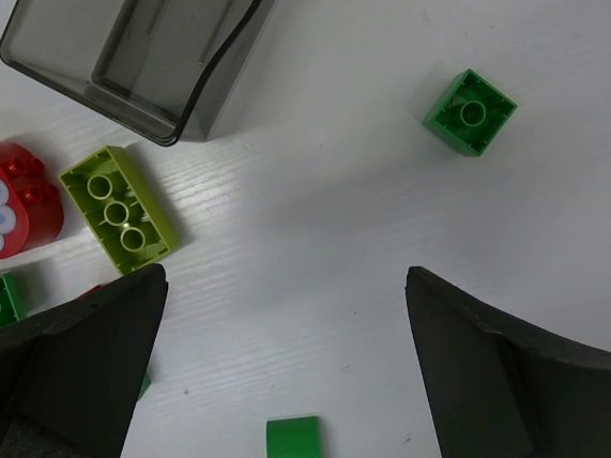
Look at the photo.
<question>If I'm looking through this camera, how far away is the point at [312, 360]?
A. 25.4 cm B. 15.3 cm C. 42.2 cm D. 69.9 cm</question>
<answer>A. 25.4 cm</answer>
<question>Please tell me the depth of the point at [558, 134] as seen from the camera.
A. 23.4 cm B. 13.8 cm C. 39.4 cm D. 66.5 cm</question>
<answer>A. 23.4 cm</answer>
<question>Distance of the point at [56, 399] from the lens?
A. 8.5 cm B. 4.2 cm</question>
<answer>A. 8.5 cm</answer>
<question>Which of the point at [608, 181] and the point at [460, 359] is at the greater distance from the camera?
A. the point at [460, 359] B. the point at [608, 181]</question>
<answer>B. the point at [608, 181]</answer>
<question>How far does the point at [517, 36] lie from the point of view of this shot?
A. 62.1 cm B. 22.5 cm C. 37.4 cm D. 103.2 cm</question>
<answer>B. 22.5 cm</answer>
